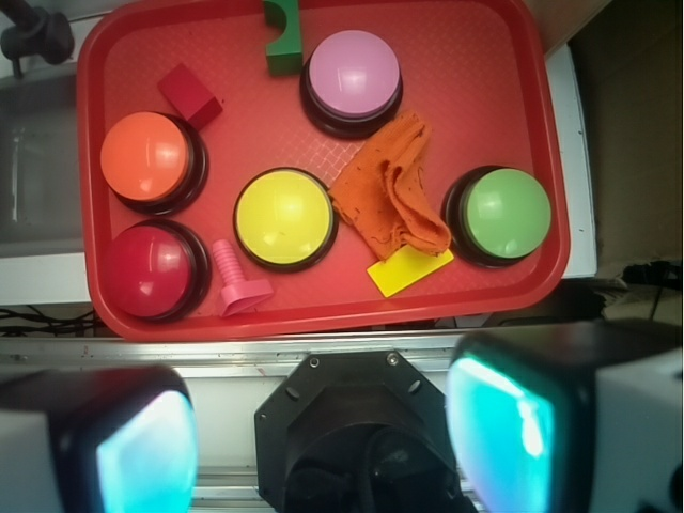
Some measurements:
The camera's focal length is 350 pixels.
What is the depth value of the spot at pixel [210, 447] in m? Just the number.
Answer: 0.303
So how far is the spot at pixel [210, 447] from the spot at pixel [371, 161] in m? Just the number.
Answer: 0.285
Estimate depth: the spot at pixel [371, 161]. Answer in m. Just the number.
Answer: 0.296
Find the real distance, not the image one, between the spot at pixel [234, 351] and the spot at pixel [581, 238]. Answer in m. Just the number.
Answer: 0.328
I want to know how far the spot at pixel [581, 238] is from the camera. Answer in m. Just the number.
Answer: 0.311
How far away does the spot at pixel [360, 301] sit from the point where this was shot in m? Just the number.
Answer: 0.309
